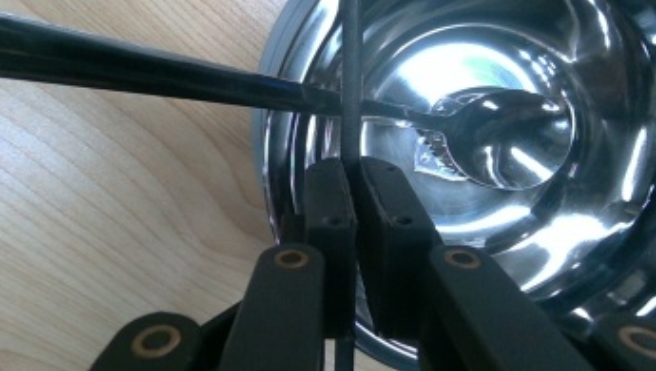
please estimate depth for the spot at pixel 154,225
Use a full sentence.
=> Seen from the camera, the spot at pixel 154,225 lies at a depth of 16.0 centimetres.
Could you tell me how far apart the spot at pixel 71,198 and the spot at pixel 618,145 really are? Use a full sentence.
=> The straight-line distance between the spot at pixel 71,198 and the spot at pixel 618,145 is 19.7 centimetres.
Estimate the distance from the camera to the spot at pixel 255,185. Use a full sentence.
=> From the viewpoint of this photo, the spot at pixel 255,185 is 15.9 centimetres away.
What is the depth value of the spot at pixel 594,244? Use a full sentence.
=> The image puts the spot at pixel 594,244 at a depth of 14.4 centimetres.
What's the distance from my viewpoint to the spot at pixel 71,198? Use a full sentence.
=> The image puts the spot at pixel 71,198 at a depth of 15.4 centimetres.
Estimate the distance from the camera to the spot at pixel 92,23. Use a full sentence.
=> The spot at pixel 92,23 lies at roughly 13.9 centimetres from the camera.
Quick one: depth of the spot at pixel 618,145? Use a full sentence.
=> The spot at pixel 618,145 has a depth from the camera of 14.0 centimetres.
